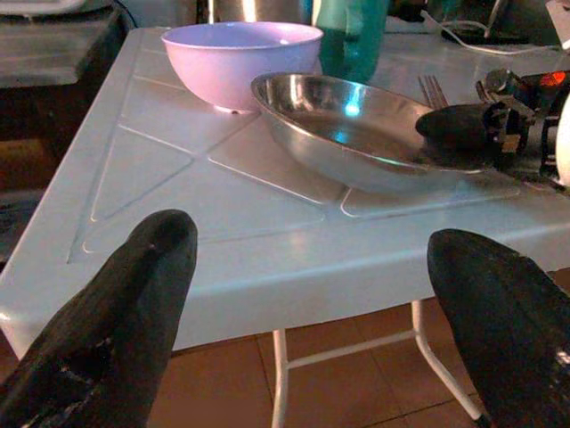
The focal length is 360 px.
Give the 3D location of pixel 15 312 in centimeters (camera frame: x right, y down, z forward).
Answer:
(-11.8, 4.3, 15.5)

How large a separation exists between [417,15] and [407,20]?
0.02 metres

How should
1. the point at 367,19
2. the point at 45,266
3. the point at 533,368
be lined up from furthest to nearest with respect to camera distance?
the point at 367,19
the point at 45,266
the point at 533,368

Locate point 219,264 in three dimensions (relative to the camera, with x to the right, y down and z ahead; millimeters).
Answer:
(-34, 25, 177)

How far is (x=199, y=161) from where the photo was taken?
0.867ft

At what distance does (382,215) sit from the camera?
8.46 inches

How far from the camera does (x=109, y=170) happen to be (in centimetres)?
25.1

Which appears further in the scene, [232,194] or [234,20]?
[234,20]

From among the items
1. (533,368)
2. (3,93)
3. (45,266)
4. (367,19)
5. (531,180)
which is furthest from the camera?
(3,93)

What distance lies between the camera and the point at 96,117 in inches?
13.20

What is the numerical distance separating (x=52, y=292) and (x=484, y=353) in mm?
169

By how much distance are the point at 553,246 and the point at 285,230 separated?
0.533ft

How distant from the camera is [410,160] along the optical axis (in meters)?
0.26

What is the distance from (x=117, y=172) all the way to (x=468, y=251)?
0.23 meters

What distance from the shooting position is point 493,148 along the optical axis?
0.22 m

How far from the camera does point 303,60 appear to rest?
31.2 cm

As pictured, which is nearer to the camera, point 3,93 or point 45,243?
point 45,243

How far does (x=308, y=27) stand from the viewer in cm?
35.1

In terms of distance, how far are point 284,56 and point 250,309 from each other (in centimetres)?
20.9

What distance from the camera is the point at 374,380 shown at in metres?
0.87

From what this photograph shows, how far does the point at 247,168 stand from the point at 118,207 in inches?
3.48

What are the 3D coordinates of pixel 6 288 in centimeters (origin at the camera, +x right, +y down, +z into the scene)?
(-12.6, 3.4, 16.1)

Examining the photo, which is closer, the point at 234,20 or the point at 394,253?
the point at 394,253
